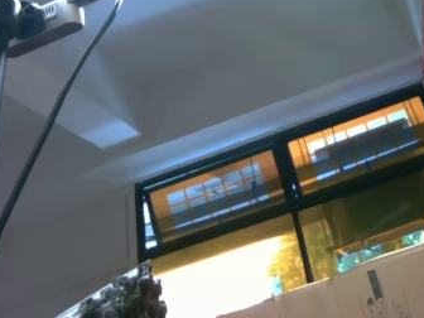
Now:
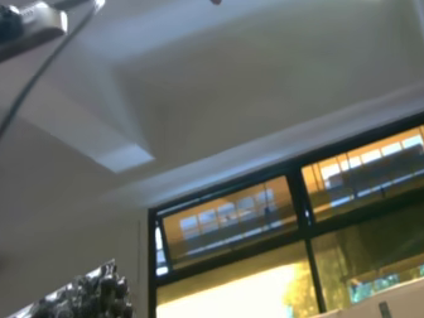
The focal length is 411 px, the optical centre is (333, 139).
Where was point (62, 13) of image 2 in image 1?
[80, 8]
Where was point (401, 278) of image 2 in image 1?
[385, 248]
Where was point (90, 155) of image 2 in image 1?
[74, 131]
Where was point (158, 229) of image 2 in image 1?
[145, 203]
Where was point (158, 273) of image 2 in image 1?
[147, 246]
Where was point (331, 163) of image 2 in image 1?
[316, 137]
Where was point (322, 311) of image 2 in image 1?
[310, 279]
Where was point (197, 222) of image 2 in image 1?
[184, 197]
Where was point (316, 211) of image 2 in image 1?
[302, 184]
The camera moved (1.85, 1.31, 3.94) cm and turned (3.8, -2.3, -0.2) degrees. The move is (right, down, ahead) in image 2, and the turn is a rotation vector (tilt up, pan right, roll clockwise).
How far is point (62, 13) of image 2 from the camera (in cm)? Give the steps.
Match in image 1: (80, 8)
Lens distortion: small
With the camera's turn undone = (80, 8) rotated by (-3.8, 2.3, 0.2) degrees = (107, 39)
Shift in x = 107 - 62 = 45 px
Pixels from centre = 107 - 333 = -226 px
Depth = (focal length * move right - pixels from centre * move ahead) / shift = (411 * 1.85 - (-226) * 3.94) / 45 = (760.35 - (-890.44)) / 45 = 1650.79 / 45 = 36.7 cm
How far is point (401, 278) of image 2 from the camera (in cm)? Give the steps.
Match in image 1: (385, 248)
Lens distortion: small
With the camera's turn undone = (385, 248) rotated by (-3.8, 2.3, 0.2) degrees = (403, 279)
Shift in x = 403 - 401 = 2 px, too small to triangulate
Depth by eye ≈ 288.3 cm
